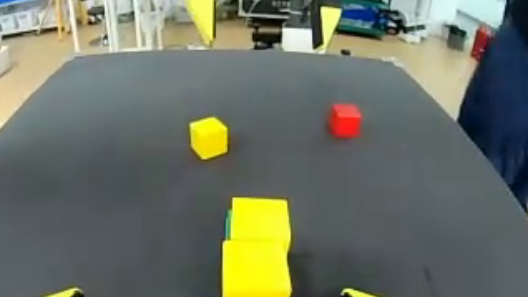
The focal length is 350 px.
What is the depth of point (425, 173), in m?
0.356
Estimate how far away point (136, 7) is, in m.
2.120
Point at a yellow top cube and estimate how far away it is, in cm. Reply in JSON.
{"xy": [259, 218], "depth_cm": 18.1}
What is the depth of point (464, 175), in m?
0.351
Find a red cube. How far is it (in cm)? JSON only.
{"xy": [344, 118], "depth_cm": 40.1}
